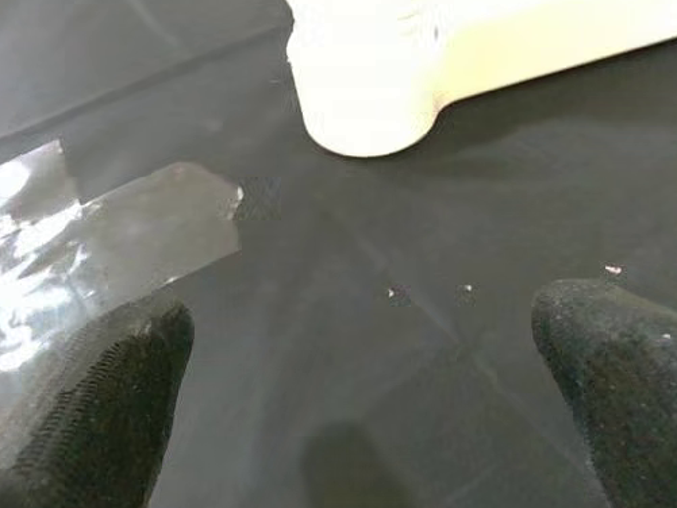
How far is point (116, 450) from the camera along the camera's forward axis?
7.0cm

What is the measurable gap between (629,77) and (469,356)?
148 millimetres

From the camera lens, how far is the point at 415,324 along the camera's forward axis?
0.604 ft

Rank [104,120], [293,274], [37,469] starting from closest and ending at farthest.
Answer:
[37,469], [293,274], [104,120]

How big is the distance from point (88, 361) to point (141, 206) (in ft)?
0.570

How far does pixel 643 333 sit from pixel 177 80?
263 mm

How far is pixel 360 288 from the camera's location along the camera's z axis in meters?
0.196

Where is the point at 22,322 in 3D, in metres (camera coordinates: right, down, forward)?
(-0.120, 0.026, 0.206)

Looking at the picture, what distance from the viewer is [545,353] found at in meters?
0.099

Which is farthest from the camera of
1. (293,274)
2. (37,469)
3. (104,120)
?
(104,120)

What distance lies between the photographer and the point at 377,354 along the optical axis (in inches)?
7.08

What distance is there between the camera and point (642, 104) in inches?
8.92

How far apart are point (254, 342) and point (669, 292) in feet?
0.452

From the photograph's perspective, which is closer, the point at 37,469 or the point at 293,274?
the point at 37,469

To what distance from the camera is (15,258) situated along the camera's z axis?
0.732ft

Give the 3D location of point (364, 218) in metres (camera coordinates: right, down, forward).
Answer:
(0.010, -0.014, 0.214)

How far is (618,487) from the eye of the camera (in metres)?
0.080

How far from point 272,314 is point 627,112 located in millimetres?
165

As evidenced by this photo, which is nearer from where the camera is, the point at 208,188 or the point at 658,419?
the point at 658,419

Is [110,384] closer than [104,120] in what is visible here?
Yes

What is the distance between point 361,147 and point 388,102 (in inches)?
0.93

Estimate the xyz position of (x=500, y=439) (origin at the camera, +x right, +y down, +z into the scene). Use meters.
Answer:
(0.046, 0.053, 0.159)

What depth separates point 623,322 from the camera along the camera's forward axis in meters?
0.080
